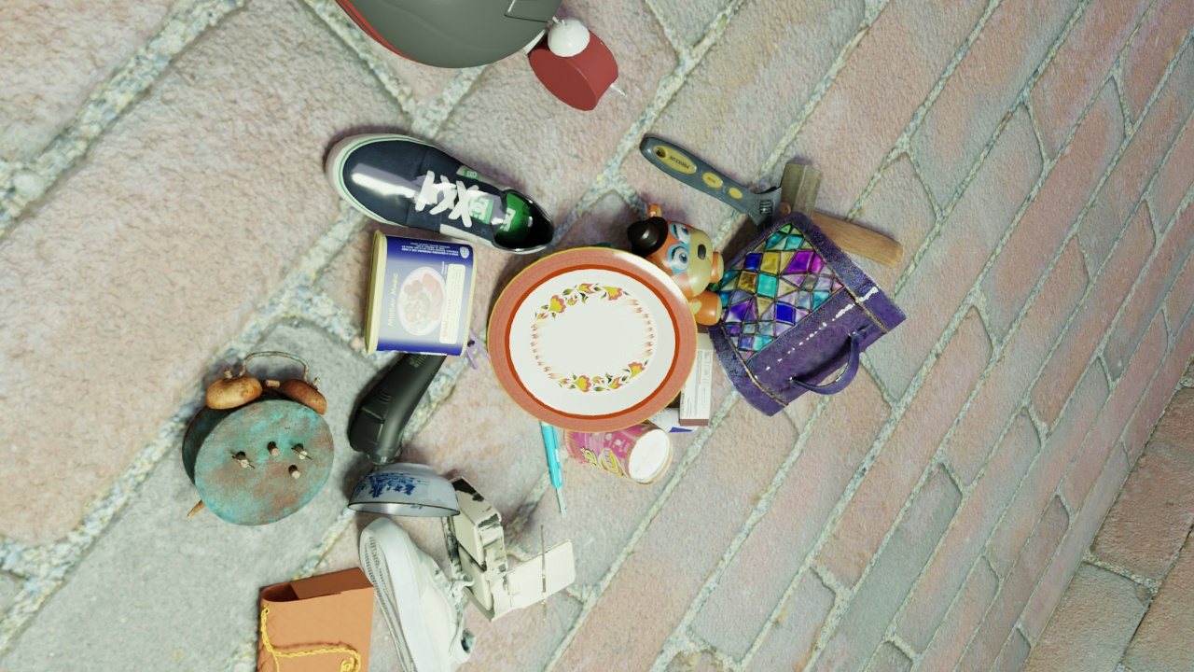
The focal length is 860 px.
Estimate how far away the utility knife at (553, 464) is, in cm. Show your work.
Opposite edges: (547, 424), (564, 516)
Actual size across the line of sight ≈ 11.3 cm
Apparent size = √((564 - 547)² + (516 - 424)²) = 94 px
Distance = focal length × actual size / apparent size = 860 × 11.3 / 94 = 103.4 cm
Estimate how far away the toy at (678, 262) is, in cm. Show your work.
Opposite edges: (632, 223), (719, 319)
Actual size across the line of sight ≈ 15.5 cm
Apparent size = √((719 - 632)² + (319 - 223)²) = 130 px
Distance = focal length × actual size / apparent size = 860 × 15.5 / 130 = 102.5 cm
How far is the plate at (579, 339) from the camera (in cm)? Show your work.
Opposite edges: (486, 335), (697, 335)
Actual size across the line of sight ≈ 23.2 cm
Apparent size = 697 - 486 = 211 px
Distance = focal length × actual size / apparent size = 860 × 23.2 / 211 = 94.6 cm
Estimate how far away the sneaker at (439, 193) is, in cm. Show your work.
Opposite edges: (324, 165), (550, 219)
Actual size across the line of sight ≈ 22.4 cm
Apparent size = √((550 - 324)² + (219 - 165)²) = 232 px
Distance = focal length × actual size / apparent size = 860 × 22.4 / 232 = 83.0 cm
